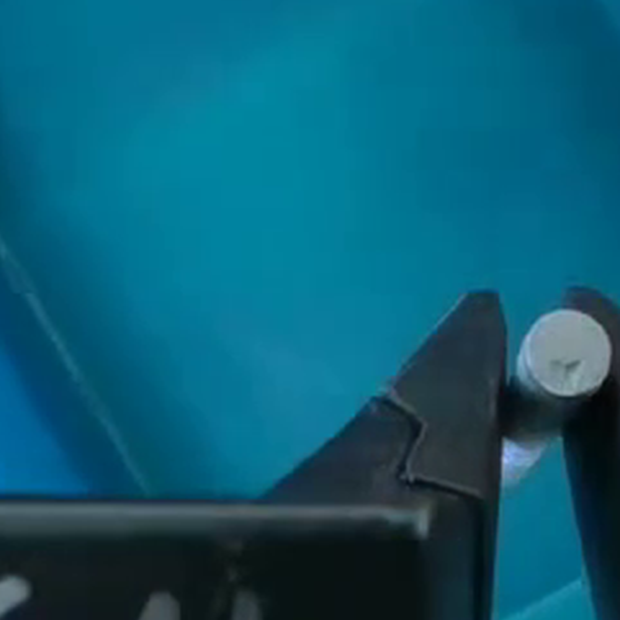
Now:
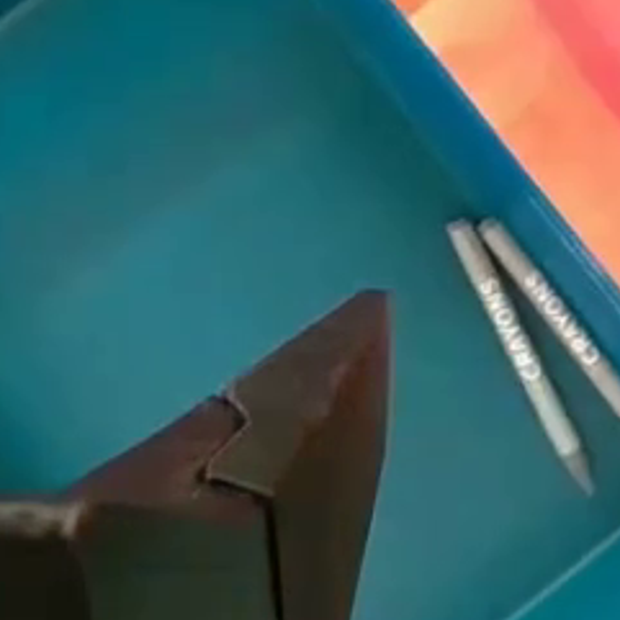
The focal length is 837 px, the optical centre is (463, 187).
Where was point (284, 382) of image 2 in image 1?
on the gripper
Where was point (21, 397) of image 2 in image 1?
[103, 236]
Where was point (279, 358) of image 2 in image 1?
on the gripper
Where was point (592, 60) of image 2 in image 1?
out of view
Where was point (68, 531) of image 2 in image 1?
on the gripper
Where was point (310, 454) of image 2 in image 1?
on the gripper
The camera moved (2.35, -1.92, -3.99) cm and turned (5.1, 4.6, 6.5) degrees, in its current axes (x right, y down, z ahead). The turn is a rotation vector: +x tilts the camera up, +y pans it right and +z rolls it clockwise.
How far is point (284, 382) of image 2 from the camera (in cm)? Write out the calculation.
In image 1: it moves with the camera, so can't triangulate
Depth: about 7.8 cm
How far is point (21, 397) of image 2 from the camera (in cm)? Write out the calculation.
In image 1: (103, 236)
Lens distortion: small
With the camera's turn undone = (103, 236) rotated by (-5.1, -4.6, -6.5) degrees = (28, 361)
Shift in y = 361 - 397 = -36 px
Pixels from centre = 361 - 187 = 174 px
Depth = (focal length * move down - pixels from centre * move ahead) / shift = (837 * (-1.92) - 174 * (-3.99)) / (-36) = (-1607.04 - (-694.26)) / (-36) = -912.78 / (-36) = 25.4 cm
